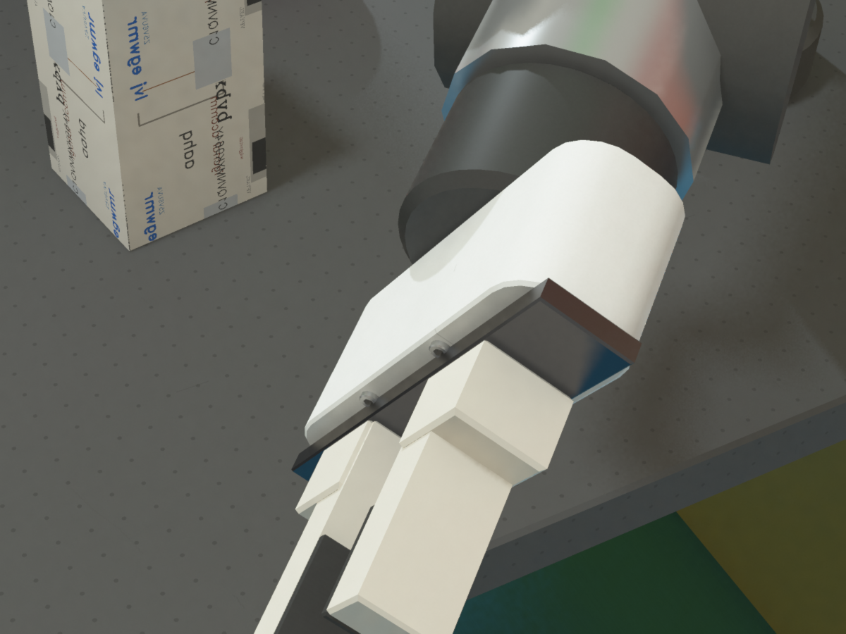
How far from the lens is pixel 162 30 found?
617 millimetres

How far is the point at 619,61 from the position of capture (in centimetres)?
37.9

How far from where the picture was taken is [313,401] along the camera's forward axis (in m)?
0.62

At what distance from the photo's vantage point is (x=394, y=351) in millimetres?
358

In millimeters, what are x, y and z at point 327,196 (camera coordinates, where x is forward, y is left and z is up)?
(710, 43, 54)

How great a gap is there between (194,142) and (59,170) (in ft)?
0.26

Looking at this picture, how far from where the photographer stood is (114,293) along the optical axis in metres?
0.66

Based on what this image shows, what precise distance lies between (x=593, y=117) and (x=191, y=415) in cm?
28.4

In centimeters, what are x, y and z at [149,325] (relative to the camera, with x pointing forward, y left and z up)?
(64.6, 11.1, -0.4)

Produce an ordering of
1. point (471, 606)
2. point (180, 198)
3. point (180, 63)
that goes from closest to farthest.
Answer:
point (180, 63), point (180, 198), point (471, 606)

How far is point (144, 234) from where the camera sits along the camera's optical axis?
2.219 feet

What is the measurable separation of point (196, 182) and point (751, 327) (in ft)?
0.80

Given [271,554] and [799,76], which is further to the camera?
[799,76]

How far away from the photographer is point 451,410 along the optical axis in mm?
314

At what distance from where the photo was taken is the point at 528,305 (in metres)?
0.31

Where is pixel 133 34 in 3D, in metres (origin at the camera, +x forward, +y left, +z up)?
(0.609, 0.111, 0.108)

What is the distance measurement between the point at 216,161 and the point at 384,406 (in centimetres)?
33.9

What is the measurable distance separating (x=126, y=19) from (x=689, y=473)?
0.28 meters

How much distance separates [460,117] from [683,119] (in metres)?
0.06

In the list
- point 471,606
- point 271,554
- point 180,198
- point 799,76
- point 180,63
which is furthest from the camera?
point 471,606

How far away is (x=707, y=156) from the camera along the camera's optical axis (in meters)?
0.74

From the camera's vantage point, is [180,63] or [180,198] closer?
[180,63]

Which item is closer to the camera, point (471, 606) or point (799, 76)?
point (799, 76)
